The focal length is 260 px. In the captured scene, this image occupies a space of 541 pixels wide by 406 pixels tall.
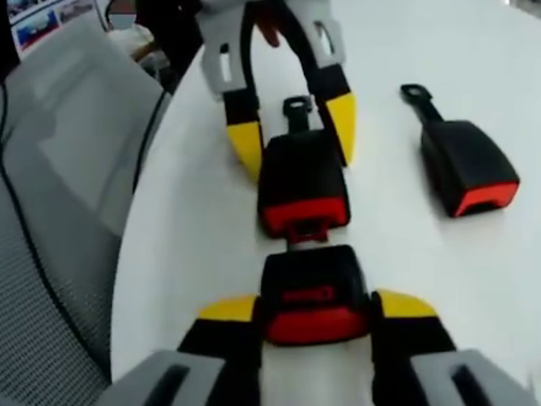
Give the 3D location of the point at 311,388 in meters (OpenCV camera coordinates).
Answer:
(0.016, 0.091, 0.103)

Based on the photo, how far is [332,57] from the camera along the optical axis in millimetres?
146

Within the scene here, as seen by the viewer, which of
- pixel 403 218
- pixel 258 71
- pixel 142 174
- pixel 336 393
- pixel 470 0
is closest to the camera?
pixel 336 393

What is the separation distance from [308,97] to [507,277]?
22.4 centimetres

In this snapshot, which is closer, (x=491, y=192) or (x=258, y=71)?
(x=491, y=192)

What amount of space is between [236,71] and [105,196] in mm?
188

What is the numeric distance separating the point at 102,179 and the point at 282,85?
0.223 meters

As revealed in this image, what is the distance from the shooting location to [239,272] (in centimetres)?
15.1

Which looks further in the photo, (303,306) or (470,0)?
(470,0)

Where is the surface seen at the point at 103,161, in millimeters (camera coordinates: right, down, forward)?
(-184, -40, 240)

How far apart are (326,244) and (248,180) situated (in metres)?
0.078

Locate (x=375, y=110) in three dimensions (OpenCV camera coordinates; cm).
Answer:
(9.3, -8.3, 20.8)

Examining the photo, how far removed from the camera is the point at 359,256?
13.7 cm

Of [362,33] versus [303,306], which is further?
[362,33]

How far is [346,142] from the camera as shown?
0.544 feet

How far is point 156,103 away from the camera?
0.929ft

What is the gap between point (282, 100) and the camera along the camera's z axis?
25.0cm

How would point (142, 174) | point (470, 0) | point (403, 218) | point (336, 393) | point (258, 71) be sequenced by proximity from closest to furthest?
point (336, 393) → point (403, 218) → point (142, 174) → point (258, 71) → point (470, 0)

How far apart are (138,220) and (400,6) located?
0.669m

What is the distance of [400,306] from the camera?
87mm

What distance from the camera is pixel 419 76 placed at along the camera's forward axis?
22.7 cm

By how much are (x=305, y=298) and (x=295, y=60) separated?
0.304 m

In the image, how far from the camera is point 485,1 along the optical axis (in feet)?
1.559
